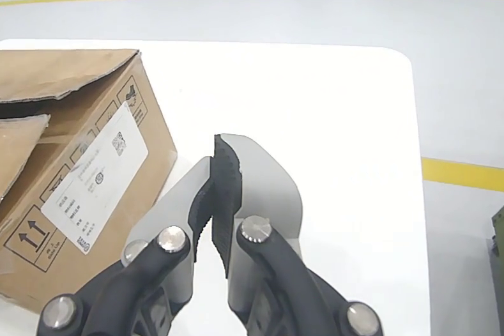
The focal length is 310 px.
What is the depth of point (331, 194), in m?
0.351
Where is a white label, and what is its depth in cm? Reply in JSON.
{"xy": [80, 206], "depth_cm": 26.1}
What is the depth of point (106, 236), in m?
0.301
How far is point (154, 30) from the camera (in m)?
1.967
